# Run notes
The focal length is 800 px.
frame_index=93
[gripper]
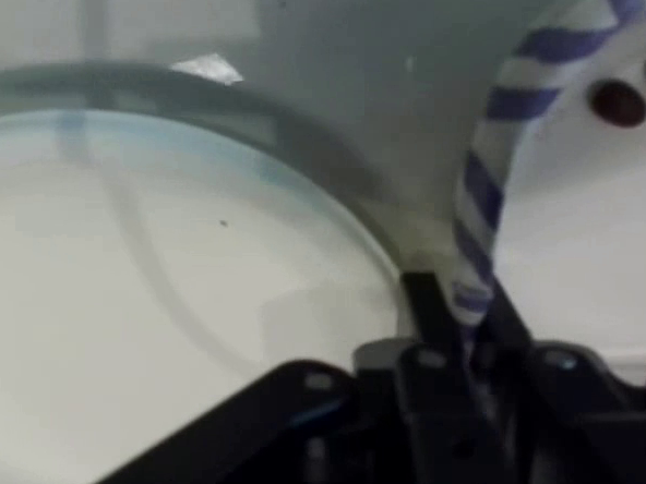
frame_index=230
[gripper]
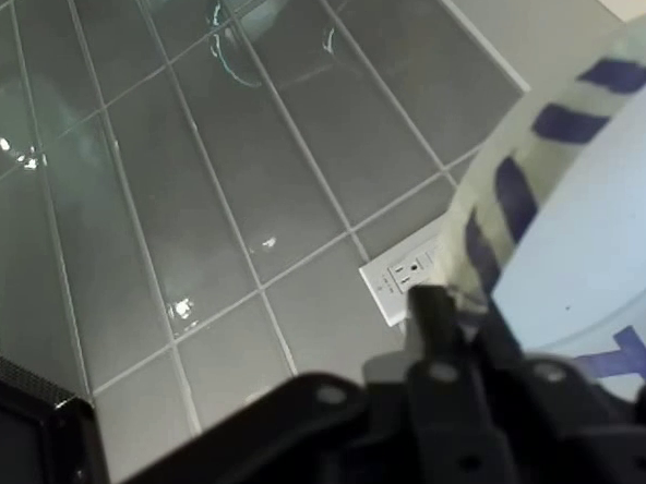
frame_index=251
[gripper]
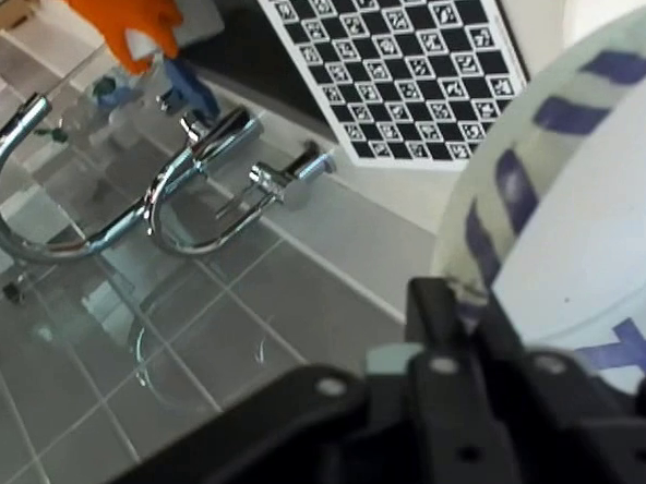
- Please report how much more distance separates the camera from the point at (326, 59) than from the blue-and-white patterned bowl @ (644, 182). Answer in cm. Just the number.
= 42.9
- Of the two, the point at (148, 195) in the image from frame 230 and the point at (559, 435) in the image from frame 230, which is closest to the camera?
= point at (559, 435) in the image from frame 230
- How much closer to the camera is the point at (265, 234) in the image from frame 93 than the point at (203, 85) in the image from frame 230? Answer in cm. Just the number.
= 81.2
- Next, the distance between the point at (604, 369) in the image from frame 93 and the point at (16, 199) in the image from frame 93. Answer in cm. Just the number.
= 12.4
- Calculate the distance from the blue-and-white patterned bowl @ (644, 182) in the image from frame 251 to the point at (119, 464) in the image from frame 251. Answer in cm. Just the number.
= 83.1
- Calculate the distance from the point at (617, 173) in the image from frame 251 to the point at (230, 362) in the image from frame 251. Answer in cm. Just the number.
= 79.1
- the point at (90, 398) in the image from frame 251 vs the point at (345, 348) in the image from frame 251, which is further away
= point at (90, 398) in the image from frame 251
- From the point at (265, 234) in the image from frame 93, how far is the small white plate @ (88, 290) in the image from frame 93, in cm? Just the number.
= 4.6
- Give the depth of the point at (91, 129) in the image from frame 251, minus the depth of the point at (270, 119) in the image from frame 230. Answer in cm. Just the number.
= 58.6
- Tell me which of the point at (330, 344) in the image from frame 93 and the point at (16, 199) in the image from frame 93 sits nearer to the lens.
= point at (16, 199) in the image from frame 93
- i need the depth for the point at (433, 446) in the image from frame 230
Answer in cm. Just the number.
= 9.9
